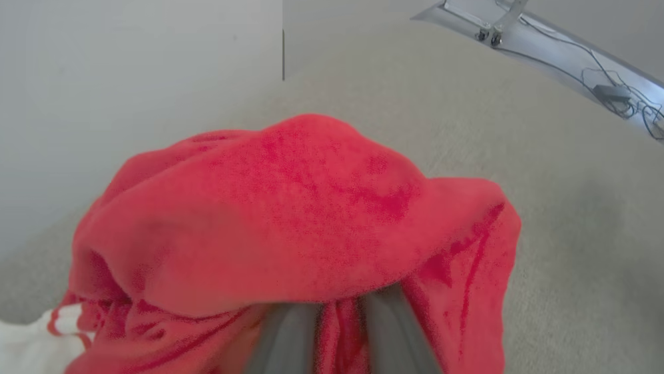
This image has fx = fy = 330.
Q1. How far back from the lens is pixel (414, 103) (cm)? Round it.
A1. 41 centimetres

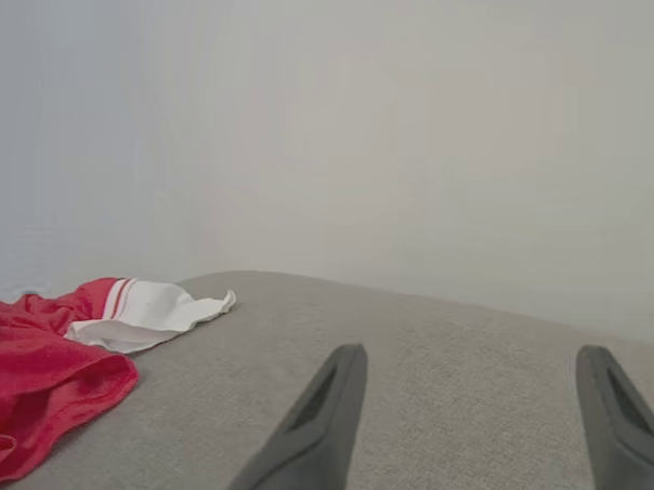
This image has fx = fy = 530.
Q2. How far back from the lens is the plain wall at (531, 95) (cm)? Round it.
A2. 47 centimetres

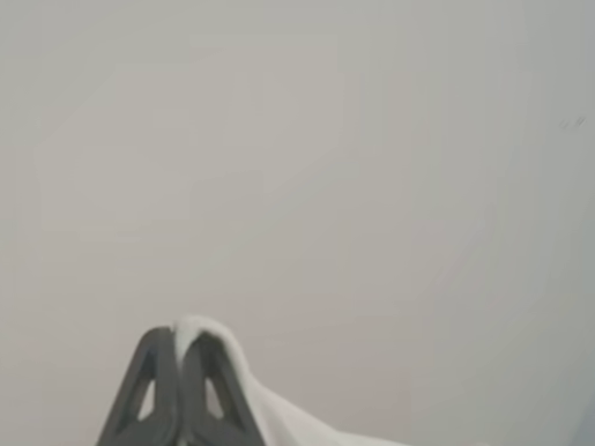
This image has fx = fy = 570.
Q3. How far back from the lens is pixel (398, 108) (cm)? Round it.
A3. 44 centimetres

